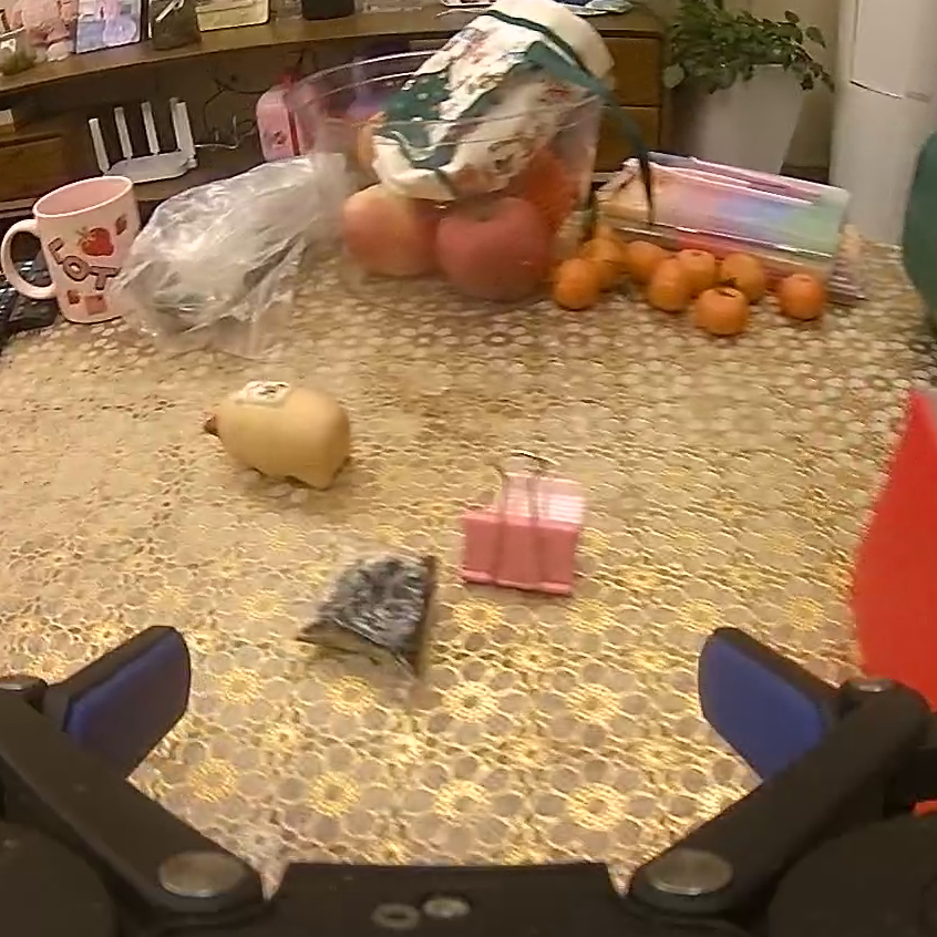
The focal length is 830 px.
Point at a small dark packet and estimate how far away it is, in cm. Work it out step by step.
Pixel: (376, 613)
Endpoints: (330, 587), (430, 617)
Size in the image = √((430 - 330)² + (617 - 587)²) = 104 px
Physical size ≈ 4.5 cm
Depth = focal length · physical size / size in the image = 830 · 4.5 / 104 = 35.9 cm
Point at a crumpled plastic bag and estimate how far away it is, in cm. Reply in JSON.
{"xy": [229, 258], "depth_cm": 52.3}
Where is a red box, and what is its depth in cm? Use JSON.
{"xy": [922, 574], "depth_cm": 25.9}
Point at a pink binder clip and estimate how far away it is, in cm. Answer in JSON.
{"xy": [523, 535], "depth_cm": 35.0}
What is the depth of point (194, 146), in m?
1.887
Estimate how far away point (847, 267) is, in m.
0.560
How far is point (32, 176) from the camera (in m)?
1.725
